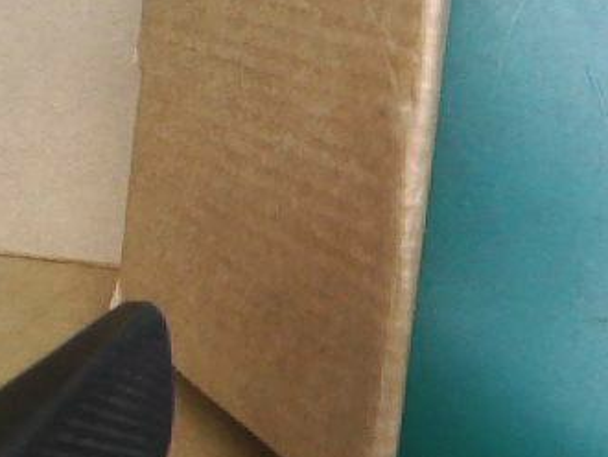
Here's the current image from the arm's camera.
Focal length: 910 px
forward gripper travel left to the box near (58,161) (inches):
5
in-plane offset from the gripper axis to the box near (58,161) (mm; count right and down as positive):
[-103, 22]
